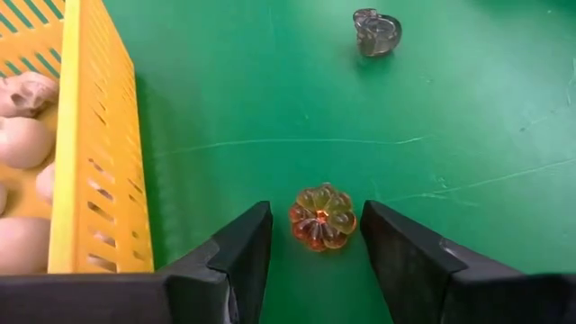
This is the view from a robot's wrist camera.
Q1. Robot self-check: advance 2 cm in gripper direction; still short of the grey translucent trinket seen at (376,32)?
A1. yes

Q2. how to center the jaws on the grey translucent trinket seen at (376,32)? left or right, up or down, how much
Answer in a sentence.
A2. The gripper is lined up with the grey translucent trinket seen at (376,32) once it moves 3.0 cm right and 6.7 cm up.

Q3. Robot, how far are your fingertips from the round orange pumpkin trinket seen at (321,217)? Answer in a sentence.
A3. The gap between the jaw tips and the round orange pumpkin trinket seen at (321,217) is about 0.2 cm.

